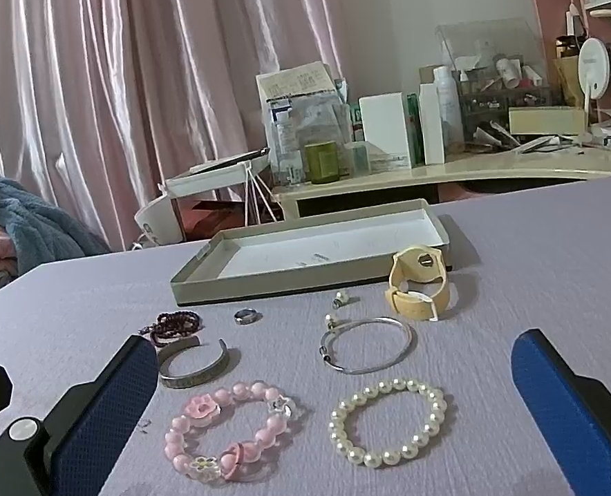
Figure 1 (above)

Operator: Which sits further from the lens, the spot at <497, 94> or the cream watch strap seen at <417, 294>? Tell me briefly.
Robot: The spot at <497, 94> is the more distant one.
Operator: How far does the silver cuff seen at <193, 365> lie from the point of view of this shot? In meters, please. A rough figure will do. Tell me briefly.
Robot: That's 0.34 m.
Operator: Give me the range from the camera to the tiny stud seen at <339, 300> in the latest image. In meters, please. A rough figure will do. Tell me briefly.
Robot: Roughly 0.39 m.
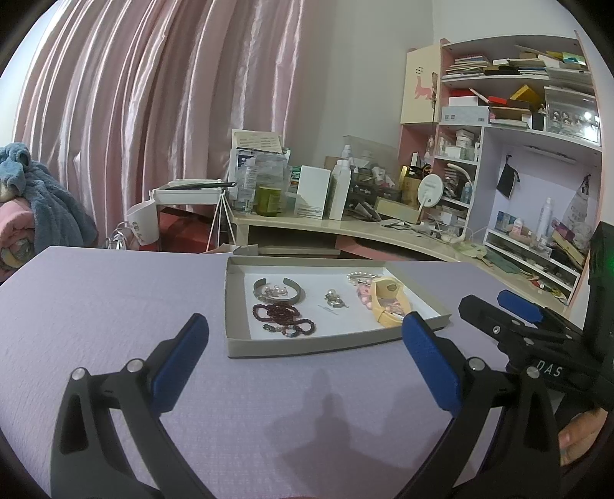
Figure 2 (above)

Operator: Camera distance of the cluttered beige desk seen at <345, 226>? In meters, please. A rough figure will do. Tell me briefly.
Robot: 0.84 m or so.
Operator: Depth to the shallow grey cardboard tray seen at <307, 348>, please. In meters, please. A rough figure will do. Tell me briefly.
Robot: It's roughly 0.22 m from the lens.
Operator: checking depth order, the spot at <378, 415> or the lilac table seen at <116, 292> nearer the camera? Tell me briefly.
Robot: The spot at <378, 415> is closer to the camera.
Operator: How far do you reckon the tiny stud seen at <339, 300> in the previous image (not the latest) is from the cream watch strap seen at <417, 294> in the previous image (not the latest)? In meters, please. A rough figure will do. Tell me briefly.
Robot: Estimated: 0.08 m.
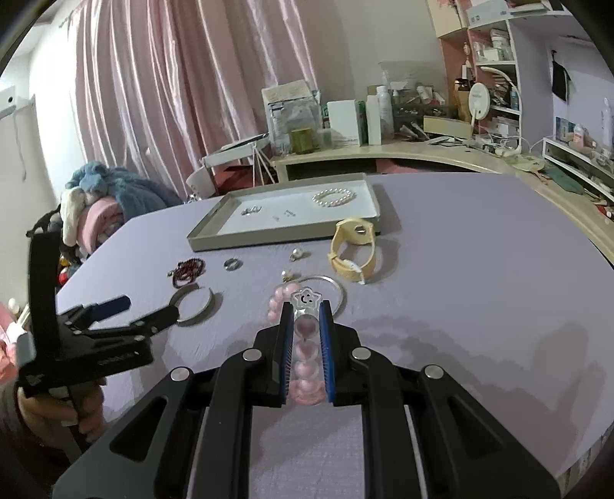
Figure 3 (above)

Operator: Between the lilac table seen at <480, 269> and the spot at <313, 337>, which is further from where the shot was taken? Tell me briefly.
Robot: My answer is the lilac table seen at <480, 269>.
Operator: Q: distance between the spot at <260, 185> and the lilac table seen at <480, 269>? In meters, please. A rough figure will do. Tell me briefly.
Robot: I'd say 0.76 m.
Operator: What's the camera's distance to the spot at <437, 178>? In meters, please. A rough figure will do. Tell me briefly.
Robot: 0.44 m.
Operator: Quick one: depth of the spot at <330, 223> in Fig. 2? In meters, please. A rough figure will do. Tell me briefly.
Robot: 0.85 m, roughly.
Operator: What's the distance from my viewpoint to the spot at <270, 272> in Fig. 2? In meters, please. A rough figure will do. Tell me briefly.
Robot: Its depth is about 0.38 m.
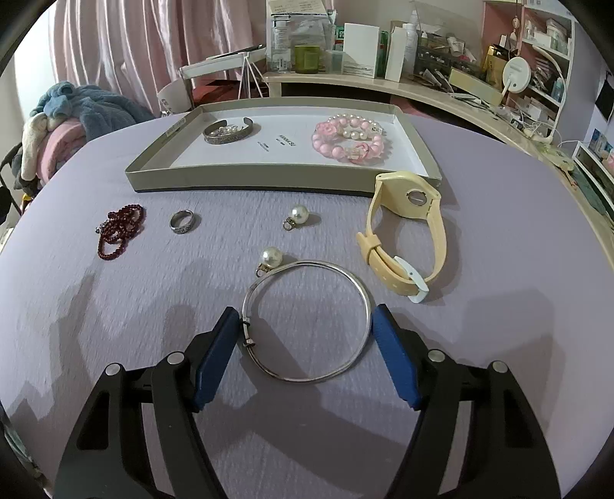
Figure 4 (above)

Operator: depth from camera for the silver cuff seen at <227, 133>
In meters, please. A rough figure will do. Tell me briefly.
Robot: It's roughly 0.27 m from the lens.
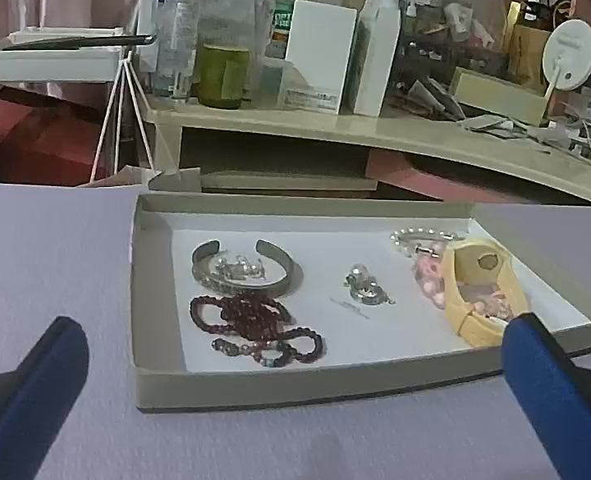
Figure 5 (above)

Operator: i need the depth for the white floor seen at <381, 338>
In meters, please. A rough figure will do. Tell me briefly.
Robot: That's 0.29 m.
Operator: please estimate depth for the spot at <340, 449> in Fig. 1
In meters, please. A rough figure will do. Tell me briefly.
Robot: About 0.21 m from the camera.
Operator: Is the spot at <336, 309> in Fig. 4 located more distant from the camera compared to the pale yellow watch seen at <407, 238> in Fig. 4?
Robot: No.
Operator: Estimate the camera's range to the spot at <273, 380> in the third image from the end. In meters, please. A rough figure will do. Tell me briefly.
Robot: About 0.06 m from the camera.
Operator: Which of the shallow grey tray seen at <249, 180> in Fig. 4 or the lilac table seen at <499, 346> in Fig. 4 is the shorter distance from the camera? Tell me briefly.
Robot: That would be the lilac table.
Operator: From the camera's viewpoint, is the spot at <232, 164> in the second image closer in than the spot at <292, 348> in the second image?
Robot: No.
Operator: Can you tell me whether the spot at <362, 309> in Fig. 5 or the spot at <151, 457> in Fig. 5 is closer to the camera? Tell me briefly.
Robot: The spot at <151, 457> in Fig. 5, it seems.
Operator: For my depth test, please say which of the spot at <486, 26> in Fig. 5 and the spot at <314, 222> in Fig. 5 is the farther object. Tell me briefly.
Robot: My answer is the spot at <486, 26> in Fig. 5.
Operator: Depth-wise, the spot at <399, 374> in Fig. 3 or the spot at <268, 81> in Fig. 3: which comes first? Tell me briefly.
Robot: The spot at <399, 374> in Fig. 3, by the look of it.
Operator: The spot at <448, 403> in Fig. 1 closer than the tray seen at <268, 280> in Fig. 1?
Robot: Yes.
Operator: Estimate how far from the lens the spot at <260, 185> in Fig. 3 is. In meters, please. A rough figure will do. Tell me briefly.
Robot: It's about 0.83 m away.
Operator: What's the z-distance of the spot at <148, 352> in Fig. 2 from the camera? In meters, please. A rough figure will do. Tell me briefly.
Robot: Close to 0.18 m.
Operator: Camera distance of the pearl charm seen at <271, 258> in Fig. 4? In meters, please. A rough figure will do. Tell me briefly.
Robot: I'd say 0.14 m.
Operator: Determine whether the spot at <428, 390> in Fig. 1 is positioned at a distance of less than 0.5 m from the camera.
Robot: Yes.
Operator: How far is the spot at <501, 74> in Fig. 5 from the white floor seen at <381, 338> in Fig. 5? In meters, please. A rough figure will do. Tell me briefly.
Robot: The distance is about 1.10 m.
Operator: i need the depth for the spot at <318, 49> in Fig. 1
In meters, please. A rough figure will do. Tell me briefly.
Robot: 1.22 m from the camera.
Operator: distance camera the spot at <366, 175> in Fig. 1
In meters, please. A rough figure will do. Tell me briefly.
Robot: It's 1.01 m away.
